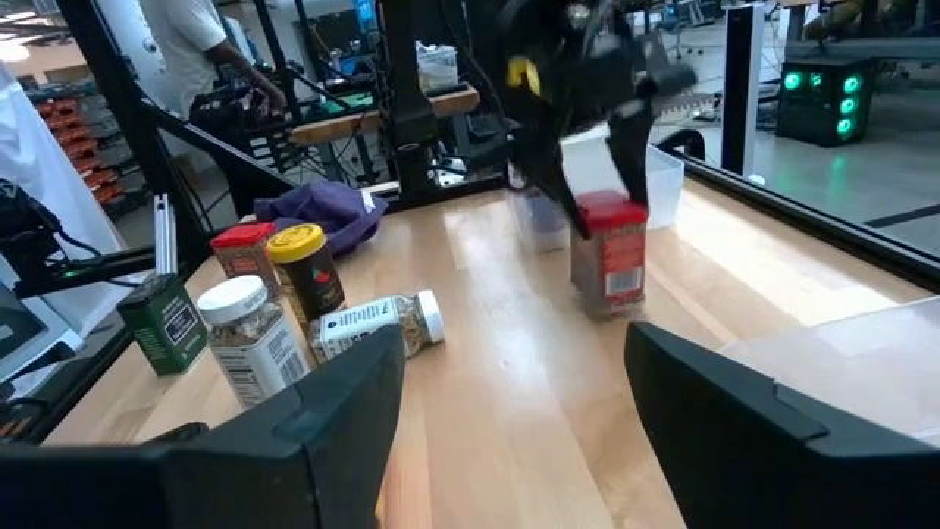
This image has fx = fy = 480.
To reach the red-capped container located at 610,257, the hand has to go right.
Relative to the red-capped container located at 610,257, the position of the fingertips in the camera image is lower.
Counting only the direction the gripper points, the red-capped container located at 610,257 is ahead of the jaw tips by 25.6 cm.
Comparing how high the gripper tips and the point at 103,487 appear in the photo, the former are higher.
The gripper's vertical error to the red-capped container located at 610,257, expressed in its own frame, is 7.4 cm down.
